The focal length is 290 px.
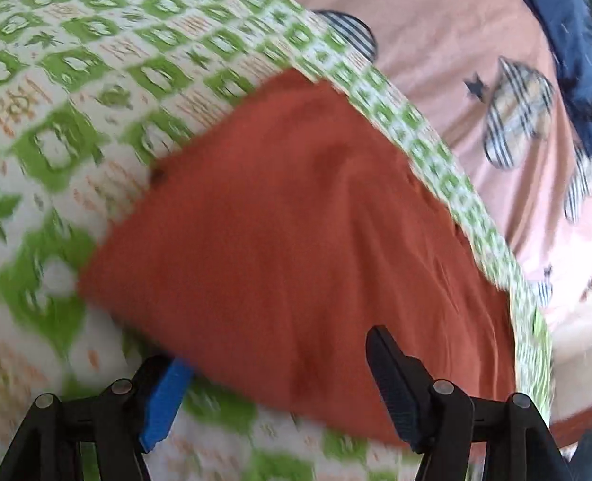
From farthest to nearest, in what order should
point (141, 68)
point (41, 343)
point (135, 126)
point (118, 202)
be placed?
point (141, 68)
point (135, 126)
point (118, 202)
point (41, 343)

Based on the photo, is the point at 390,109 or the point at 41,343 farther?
the point at 390,109

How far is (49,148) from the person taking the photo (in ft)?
0.303

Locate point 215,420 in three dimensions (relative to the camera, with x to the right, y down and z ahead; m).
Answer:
(-0.031, 0.070, 0.095)

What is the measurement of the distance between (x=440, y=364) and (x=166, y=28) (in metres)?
0.372

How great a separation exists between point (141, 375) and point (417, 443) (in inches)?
3.32

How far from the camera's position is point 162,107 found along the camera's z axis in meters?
0.152

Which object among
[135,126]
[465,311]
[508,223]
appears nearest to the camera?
[135,126]

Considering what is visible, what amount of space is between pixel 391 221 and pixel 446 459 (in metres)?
0.205

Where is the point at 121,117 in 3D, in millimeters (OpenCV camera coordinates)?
(-94, -69, 128)

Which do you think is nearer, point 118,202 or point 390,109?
point 118,202

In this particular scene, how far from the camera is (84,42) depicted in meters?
0.125

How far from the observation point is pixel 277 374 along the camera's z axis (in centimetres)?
11.5

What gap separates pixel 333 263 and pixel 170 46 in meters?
0.212

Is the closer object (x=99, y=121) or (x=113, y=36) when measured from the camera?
(x=99, y=121)

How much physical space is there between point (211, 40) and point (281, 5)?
171mm

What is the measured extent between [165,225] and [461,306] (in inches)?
12.14

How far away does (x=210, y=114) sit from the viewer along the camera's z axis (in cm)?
17.9

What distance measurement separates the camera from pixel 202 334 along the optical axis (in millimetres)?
100

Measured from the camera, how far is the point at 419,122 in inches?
16.03

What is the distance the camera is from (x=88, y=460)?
0.185ft

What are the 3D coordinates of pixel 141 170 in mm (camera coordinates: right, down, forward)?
(-75, -35, 125)

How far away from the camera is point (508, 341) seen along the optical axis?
0.351 metres
